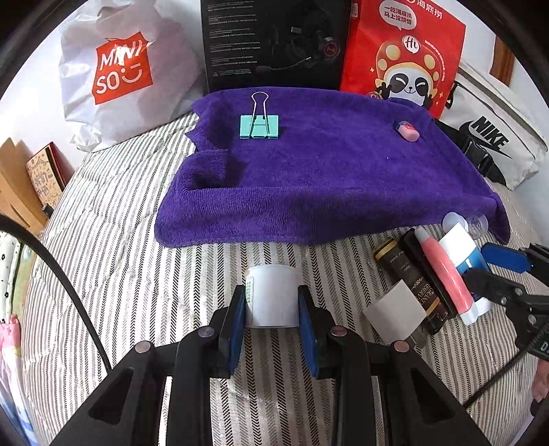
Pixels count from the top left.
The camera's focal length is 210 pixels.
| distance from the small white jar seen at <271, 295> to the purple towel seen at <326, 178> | 5 inches |
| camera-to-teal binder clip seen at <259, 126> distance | 8 inches |
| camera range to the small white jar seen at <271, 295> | 4 inches |
